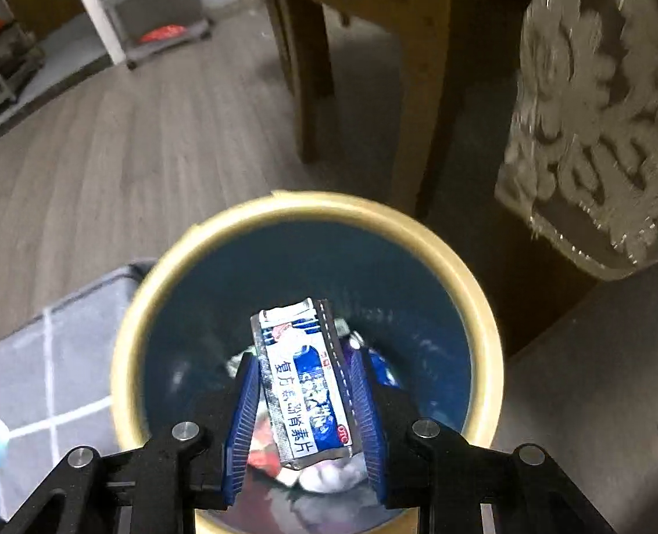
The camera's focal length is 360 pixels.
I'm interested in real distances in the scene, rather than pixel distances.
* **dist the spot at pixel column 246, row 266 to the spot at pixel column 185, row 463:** 239 mm
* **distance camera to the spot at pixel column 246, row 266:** 296 mm
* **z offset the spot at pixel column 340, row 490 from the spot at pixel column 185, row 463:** 249 mm
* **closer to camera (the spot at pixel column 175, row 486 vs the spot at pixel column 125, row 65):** the spot at pixel column 175, row 486
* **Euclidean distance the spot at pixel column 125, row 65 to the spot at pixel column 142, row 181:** 832 mm
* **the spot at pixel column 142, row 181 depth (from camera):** 695 mm
